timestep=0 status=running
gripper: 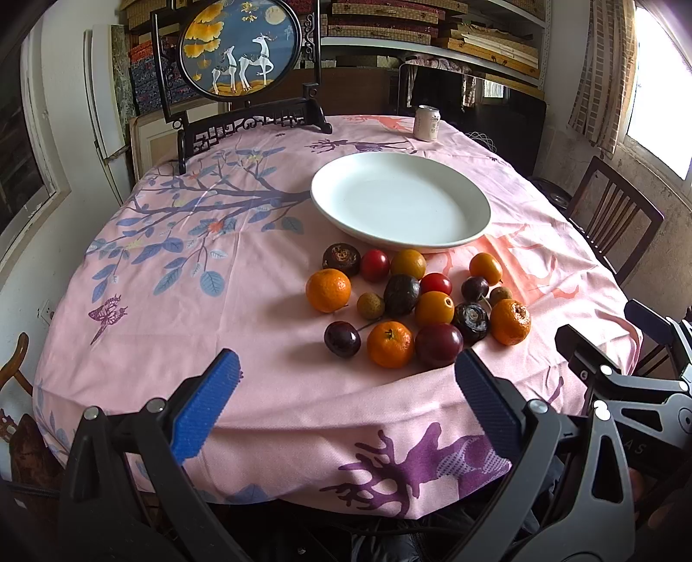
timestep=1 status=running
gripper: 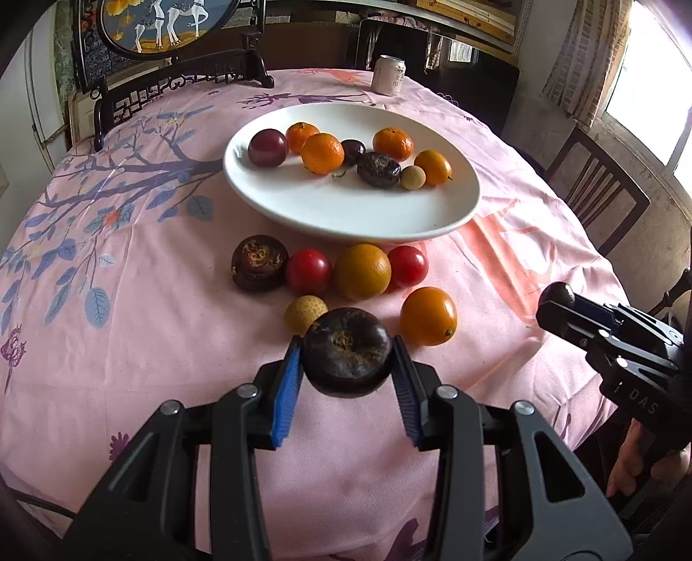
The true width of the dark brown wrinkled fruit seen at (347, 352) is 4 centimeters.
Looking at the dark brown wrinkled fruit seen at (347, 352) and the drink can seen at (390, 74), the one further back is the drink can.
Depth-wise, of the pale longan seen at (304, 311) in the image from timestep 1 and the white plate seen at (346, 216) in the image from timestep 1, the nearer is the pale longan.
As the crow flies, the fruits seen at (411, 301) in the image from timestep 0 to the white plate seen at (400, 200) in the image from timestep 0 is 20 centimeters.
